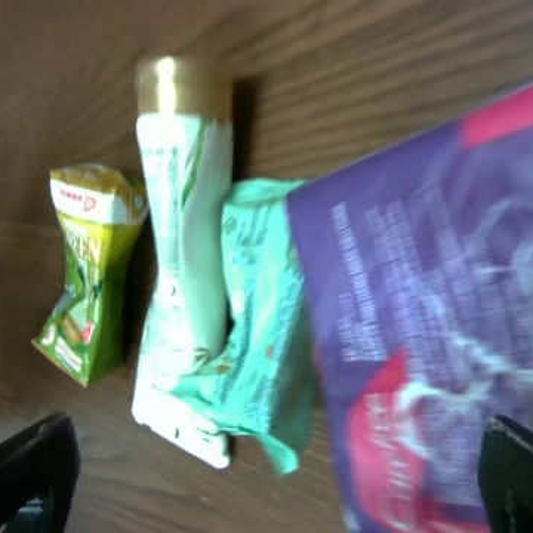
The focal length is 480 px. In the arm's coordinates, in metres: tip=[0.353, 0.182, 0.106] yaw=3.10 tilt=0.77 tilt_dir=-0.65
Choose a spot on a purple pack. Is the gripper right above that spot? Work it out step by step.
Purple pack: at (524, 249)
Going straight down, the gripper lands at: (397, 382)
Gap right in the image ≈ 0.033 m
Gap up in the image ≈ 0.038 m
Image right, in the arm's axes = (cos(yaw), sin(yaw)) = (cos(3.10), sin(3.10)) = (-0.999, 0.042)
Image up, in the arm's axes = (-sin(yaw), cos(yaw)) = (-0.042, -0.999)
Move = gap right × image right + gap up × image up = 0.033 × (-0.999, 0.042) + 0.038 × (-0.042, -0.999) = (-0.035, -0.037) m
Goal = tip + move = (0.353, 0.182) + (-0.035, -0.037) = (0.318, 0.145) m
Distance to move = √((-0.035)² + (-0.037)²) = 0.051 m
Lined up (within 0.02 m)? 0.051 ≥ 0.02, so no
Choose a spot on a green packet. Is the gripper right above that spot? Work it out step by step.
Green packet: at (99, 205)
Going straight down, the gripper lands at: (397, 382)
Gap right in the image ≈ -0.190 m
Gap up in the image ≈ 0.065 m
Image right, in the arm's axes = (cos(yaw), sin(yaw)) = (cos(3.10), sin(3.10)) = (-0.999, 0.042)
Image up, in the arm's axes = (-sin(yaw), cos(yaw)) = (-0.042, -0.999)
Move = gap right × image right + gap up × image up = -0.190 × (-0.999, 0.042) + 0.065 × (-0.042, -0.999) = (0.187, -0.073) m
Goal = tip + move = (0.353, 0.182) + (0.187, -0.073) = (0.540, 0.109) m
Distance to move = √(0.187² + (-0.073)²) = 0.201 m
Lined up (within 0.02 m)? 0.201 ≥ 0.02, so no
